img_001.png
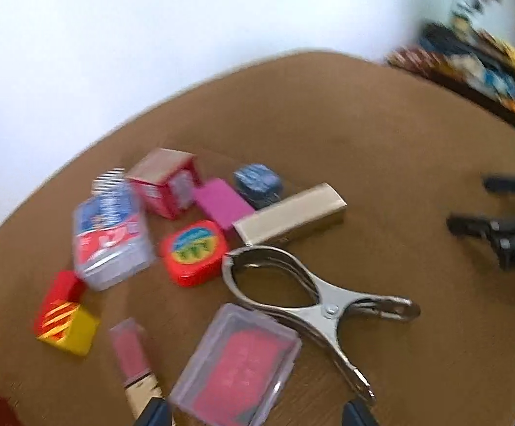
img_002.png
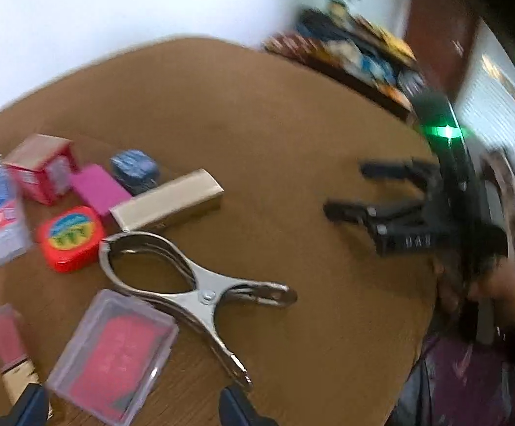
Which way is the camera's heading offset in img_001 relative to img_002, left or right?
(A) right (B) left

(B)

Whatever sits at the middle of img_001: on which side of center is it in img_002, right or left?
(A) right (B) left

(B)

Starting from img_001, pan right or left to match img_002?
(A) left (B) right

(B)

